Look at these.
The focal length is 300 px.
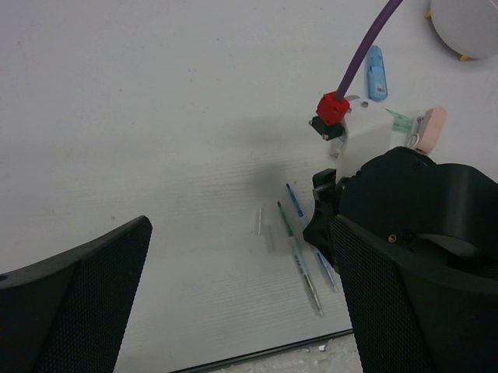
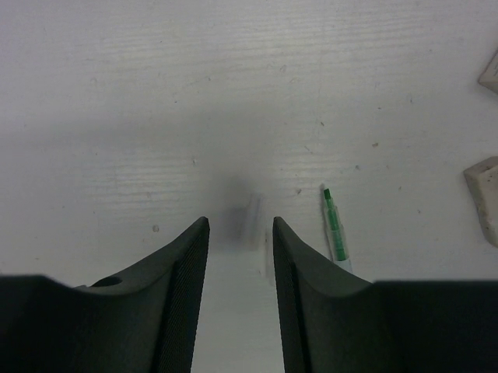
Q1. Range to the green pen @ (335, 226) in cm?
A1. 18.0cm

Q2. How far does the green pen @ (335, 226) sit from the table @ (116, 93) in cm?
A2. 14.0cm

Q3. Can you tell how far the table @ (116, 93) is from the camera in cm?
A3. 15.5cm

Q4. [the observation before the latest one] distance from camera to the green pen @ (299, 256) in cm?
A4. 36.8cm

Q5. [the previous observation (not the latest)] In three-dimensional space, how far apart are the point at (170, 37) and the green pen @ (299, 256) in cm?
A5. 32.2cm

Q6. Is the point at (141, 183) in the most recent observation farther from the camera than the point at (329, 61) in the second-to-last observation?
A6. no

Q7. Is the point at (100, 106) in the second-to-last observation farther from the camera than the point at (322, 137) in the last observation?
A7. yes

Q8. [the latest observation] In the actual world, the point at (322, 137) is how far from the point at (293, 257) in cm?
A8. 9.1cm

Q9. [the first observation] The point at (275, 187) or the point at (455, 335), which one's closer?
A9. the point at (455, 335)

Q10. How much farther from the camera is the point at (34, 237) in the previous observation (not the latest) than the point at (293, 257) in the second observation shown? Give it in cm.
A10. 22.0cm

